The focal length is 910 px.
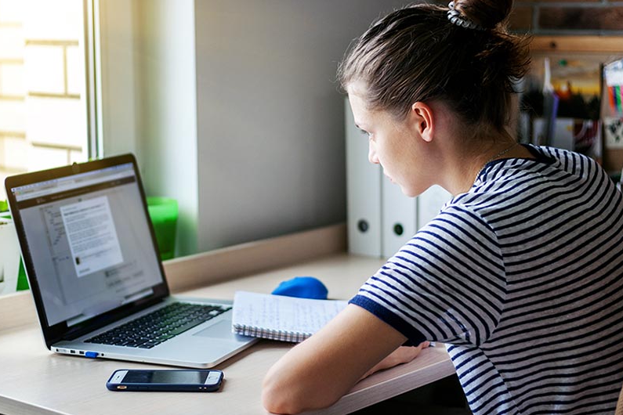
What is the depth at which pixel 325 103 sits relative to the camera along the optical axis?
2.33 m

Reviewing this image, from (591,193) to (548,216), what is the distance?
0.36 ft

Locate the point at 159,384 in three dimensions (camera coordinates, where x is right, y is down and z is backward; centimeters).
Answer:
(-21, 25, -128)

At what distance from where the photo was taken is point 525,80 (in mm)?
2308

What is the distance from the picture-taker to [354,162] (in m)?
2.25

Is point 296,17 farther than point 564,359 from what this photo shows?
Yes

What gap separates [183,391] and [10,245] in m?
0.58

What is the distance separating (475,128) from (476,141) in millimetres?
18

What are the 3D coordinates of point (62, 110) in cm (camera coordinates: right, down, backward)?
(-53, -21, -192)

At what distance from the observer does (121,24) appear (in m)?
1.98

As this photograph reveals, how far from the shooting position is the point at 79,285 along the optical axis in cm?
157

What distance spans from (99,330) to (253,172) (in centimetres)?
70

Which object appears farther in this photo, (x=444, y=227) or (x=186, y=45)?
(x=186, y=45)

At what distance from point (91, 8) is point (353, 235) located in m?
0.83

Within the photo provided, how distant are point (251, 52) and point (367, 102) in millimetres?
857

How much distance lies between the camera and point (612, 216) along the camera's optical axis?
3.97 ft

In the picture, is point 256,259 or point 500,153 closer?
point 500,153

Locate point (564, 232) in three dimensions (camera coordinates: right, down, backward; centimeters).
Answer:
(32, 3, -114)

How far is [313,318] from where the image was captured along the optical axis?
1562mm

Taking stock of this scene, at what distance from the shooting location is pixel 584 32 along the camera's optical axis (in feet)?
7.49

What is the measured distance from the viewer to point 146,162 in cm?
211
